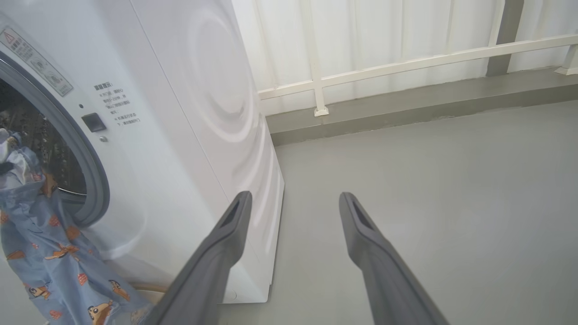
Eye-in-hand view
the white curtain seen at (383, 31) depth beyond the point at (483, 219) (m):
0.379
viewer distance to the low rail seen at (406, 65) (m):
0.967
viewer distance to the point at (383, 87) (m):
1.147
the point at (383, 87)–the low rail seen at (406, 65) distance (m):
0.184
